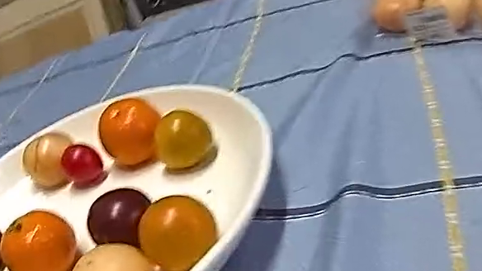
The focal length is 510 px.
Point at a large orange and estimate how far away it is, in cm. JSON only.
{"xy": [125, 128], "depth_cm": 34.2}
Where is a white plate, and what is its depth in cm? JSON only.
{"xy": [20, 195], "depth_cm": 38.2}
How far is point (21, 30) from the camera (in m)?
1.45
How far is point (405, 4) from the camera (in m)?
0.39
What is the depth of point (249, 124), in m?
0.30
